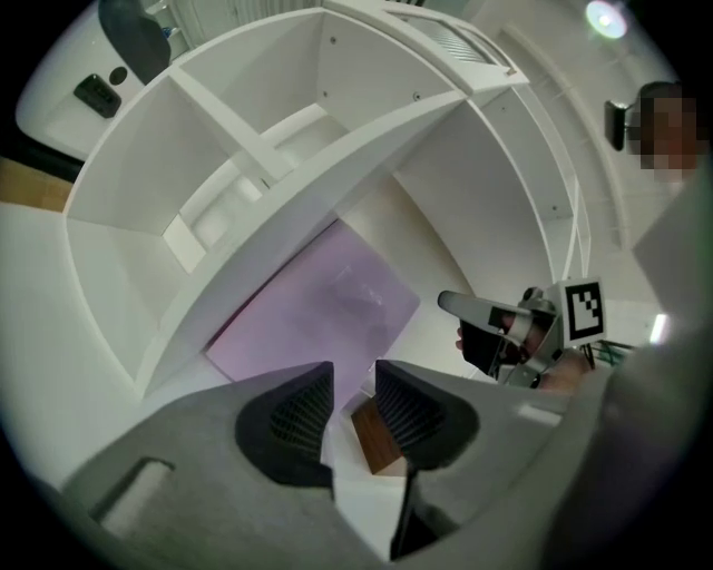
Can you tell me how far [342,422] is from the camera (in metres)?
0.309

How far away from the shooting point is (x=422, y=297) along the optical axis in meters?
0.447

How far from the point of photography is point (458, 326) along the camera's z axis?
1.570 ft

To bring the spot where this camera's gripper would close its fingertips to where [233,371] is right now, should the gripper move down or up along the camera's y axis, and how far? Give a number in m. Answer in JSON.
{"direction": "down", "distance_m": 0.096}

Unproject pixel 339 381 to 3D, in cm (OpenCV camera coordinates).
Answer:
(-3.5, 19.5, 29.9)

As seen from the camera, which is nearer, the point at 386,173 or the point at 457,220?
the point at 386,173

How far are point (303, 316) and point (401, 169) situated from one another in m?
0.365

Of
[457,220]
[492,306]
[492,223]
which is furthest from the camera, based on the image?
[457,220]

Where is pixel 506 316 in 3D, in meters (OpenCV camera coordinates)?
(0.152, 0.036, 0.136)

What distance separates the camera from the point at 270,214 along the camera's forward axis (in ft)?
0.304

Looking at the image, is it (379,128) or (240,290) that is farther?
(240,290)

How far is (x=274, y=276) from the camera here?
0.878 feet

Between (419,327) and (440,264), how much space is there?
19.2 cm

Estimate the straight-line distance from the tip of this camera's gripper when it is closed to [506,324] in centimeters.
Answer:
14.8

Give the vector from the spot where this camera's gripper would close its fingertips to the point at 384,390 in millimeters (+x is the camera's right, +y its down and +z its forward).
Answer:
(9, 12, -20)

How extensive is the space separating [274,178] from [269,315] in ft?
0.778

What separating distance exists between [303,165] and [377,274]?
23.9 centimetres

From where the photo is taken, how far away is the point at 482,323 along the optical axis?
149 mm

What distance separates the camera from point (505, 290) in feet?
1.096

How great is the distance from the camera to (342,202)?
0.722 feet

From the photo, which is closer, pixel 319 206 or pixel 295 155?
pixel 319 206

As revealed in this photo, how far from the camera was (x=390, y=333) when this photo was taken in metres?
0.325

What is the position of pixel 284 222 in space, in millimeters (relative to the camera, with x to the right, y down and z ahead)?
(-57, -47, 122)

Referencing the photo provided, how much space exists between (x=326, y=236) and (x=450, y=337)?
47.0 cm

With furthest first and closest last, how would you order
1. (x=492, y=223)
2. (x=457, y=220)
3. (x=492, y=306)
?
(x=457, y=220)
(x=492, y=223)
(x=492, y=306)

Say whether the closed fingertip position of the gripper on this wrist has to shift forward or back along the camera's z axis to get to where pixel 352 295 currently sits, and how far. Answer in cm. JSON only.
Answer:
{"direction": "forward", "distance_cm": 19.2}

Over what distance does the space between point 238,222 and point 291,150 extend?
40.0 cm
